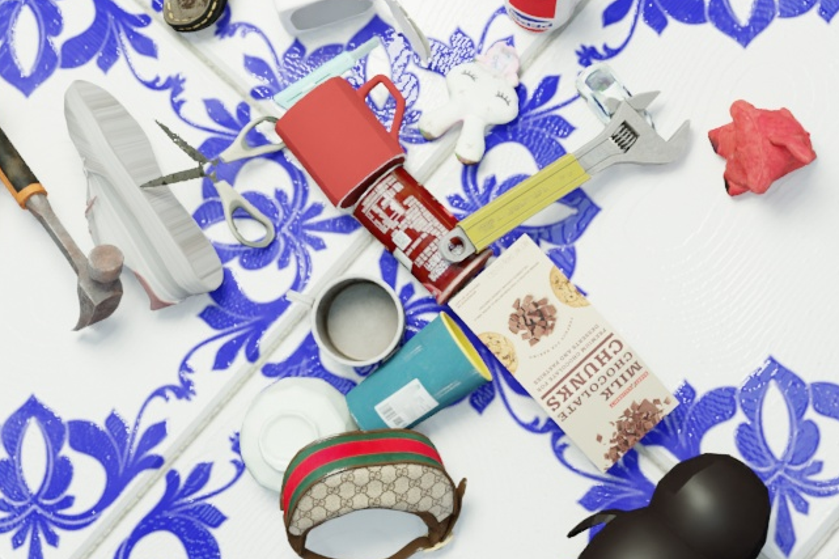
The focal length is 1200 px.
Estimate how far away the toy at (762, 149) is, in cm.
108.3
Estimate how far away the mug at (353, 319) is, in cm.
111.8
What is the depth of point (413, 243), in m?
1.086
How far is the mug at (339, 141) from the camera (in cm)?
113.0
